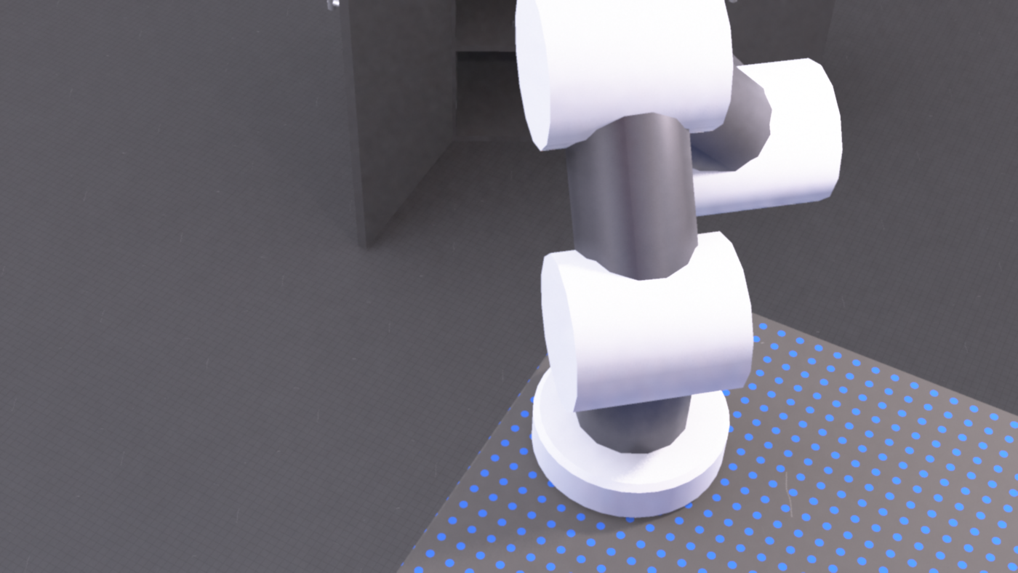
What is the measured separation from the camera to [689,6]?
0.801 metres

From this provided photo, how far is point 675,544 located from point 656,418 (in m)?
0.085

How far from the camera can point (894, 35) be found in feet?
8.139

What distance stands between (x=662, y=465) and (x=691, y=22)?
279 millimetres

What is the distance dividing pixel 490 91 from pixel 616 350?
156.0 centimetres

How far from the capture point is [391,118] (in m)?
2.017

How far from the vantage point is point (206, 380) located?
1.921 m

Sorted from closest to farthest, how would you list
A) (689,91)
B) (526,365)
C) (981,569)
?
1. (689,91)
2. (981,569)
3. (526,365)

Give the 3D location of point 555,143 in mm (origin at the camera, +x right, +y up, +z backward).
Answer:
(27, 82, -821)

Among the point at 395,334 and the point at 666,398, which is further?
the point at 395,334

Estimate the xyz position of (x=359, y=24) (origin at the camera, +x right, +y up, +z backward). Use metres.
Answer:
(-0.191, 0.335, -1.825)

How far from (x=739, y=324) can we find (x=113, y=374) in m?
1.287

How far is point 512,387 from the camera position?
1.923m

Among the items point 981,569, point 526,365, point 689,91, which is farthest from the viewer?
point 526,365

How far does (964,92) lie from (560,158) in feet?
2.301

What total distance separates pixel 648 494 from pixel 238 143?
1497mm

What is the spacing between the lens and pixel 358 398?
6.250 ft

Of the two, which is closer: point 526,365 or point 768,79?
point 768,79

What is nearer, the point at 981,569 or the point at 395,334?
the point at 981,569

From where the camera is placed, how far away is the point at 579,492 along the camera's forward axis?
2.973ft

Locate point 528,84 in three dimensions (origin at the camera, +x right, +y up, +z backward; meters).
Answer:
(0.012, 0.120, -0.850)

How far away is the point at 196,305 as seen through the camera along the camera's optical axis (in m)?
2.014

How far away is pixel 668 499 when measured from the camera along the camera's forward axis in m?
0.901
